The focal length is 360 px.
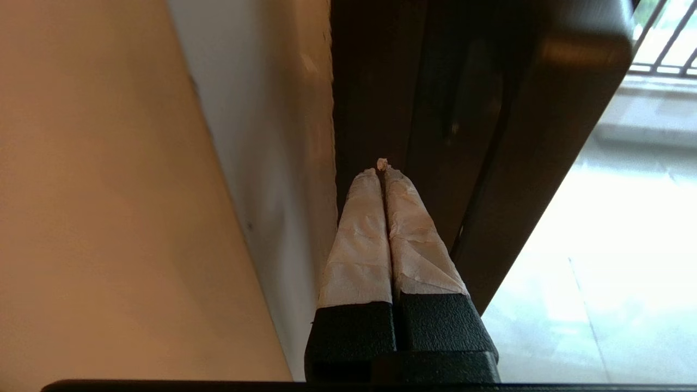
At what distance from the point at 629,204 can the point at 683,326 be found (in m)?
0.52

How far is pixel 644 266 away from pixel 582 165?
52.6 cm

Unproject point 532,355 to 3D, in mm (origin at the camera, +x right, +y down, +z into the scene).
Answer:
(555, 470, 1053)

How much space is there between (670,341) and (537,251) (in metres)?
0.45

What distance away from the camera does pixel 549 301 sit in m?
1.17

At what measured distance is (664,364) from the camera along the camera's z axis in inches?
40.96

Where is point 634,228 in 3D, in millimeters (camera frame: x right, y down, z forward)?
(1119, 112, 1362)

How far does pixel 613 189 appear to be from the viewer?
1501mm

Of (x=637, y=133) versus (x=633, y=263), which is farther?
(x=637, y=133)

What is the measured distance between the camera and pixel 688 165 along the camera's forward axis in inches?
62.50

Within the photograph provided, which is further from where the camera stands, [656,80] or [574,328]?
[656,80]

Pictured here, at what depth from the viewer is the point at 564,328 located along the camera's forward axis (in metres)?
1.11

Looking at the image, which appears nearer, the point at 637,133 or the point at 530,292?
the point at 530,292

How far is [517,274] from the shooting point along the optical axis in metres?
1.23

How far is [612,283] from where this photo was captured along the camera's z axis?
3.973 ft

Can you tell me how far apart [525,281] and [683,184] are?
95.2 cm

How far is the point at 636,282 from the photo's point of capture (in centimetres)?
121.4
